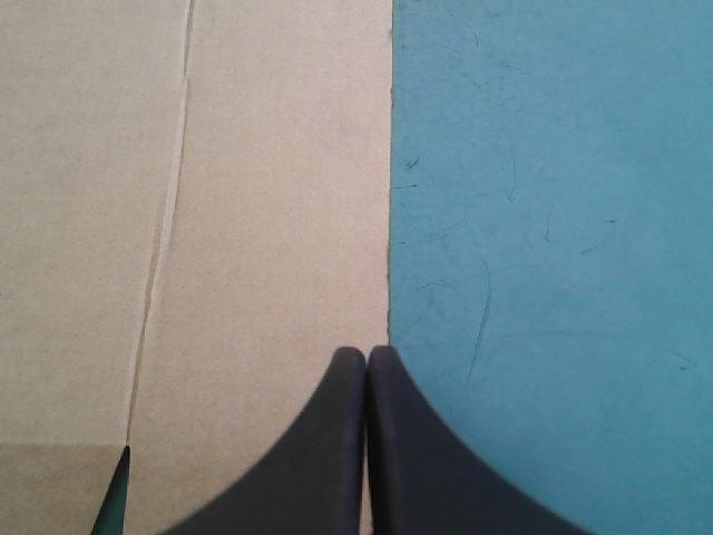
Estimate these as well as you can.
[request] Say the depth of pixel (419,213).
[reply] Somewhere near 0.239m.
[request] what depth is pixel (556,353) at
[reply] Approximately 0.217m.
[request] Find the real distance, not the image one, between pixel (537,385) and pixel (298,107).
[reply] My estimate is 0.158m.
